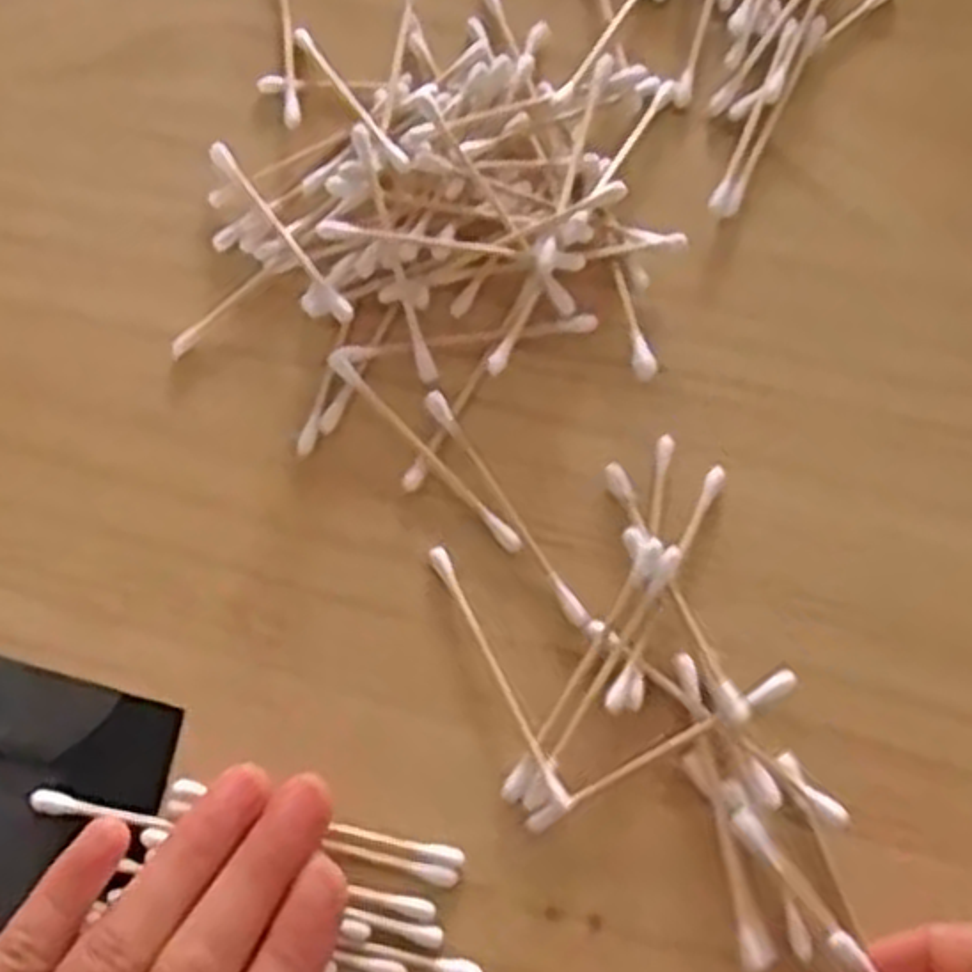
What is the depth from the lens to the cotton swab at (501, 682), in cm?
30.5
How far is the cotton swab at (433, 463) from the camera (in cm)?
32.3
